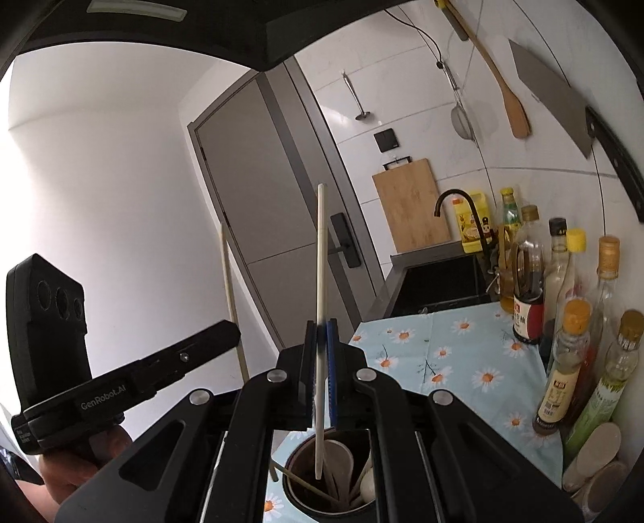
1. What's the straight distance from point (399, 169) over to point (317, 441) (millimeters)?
1029 mm.
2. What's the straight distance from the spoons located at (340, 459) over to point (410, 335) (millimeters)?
432 mm.
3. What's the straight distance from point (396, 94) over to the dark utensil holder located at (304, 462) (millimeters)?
1179 mm.
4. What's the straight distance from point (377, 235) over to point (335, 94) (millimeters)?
704 mm.
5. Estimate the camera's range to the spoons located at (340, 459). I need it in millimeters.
195 mm.
